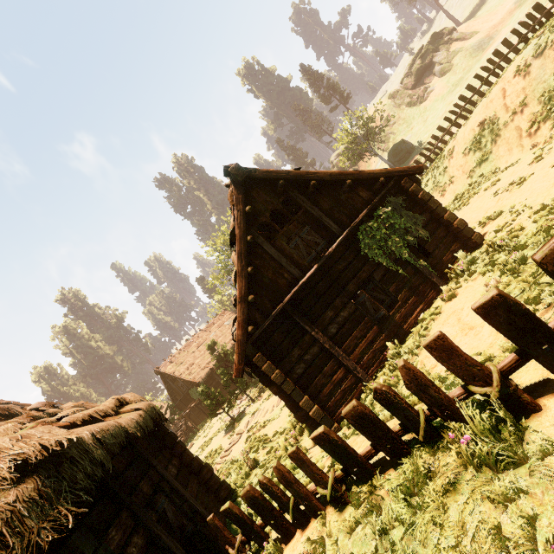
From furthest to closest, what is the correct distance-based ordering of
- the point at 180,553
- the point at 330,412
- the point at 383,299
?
the point at 383,299 > the point at 330,412 > the point at 180,553

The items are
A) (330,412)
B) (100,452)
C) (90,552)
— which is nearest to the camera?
(90,552)

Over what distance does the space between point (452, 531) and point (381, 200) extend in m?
8.91

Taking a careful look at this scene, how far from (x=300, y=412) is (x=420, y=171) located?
8.88m

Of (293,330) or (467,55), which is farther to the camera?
(467,55)

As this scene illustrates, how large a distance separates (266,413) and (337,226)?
11593 mm

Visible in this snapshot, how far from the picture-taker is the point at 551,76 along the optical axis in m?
11.5

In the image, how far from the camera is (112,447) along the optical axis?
4590 millimetres

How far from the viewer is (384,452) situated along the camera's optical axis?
3.29 metres

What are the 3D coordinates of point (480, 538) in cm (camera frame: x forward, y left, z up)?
(211, -155, -200)

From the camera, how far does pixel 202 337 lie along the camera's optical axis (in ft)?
115

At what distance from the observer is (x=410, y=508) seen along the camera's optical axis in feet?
9.15

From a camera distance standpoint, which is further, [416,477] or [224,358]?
[224,358]

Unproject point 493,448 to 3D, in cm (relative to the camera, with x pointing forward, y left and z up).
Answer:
(238, -187, -148)

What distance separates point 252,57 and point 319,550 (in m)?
99.6

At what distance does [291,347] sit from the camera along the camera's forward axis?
8484mm

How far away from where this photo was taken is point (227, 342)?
33062 millimetres

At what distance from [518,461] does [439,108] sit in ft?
157

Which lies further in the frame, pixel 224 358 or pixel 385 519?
pixel 224 358

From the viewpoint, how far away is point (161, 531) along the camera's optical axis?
4828 millimetres

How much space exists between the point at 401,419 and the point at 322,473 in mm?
1463

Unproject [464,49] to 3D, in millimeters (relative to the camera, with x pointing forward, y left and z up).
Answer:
(38656, -26153, 31710)

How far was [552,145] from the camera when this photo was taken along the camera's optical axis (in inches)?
414
